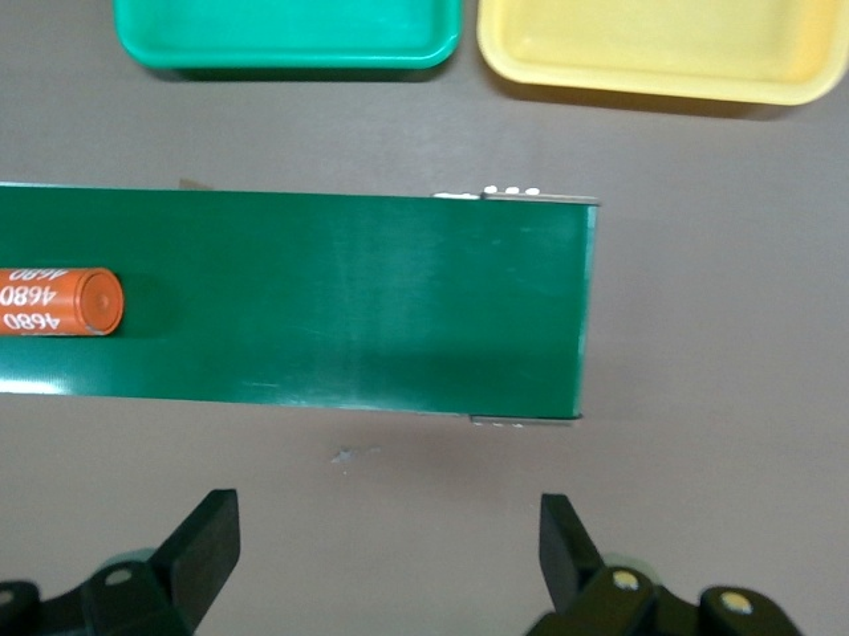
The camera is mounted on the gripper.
**Question:** How would you describe where the yellow tray seen at (767, 52) is, relative to the fingers, on all three gripper axes (mm)? Just the number. Positive means left and down and forward.
**Answer:** (-272, -236, 250)

**Question:** How far is the green tray seen at (429, 305) from my fingertips (mm)? Just the number.
**Answer:** 202

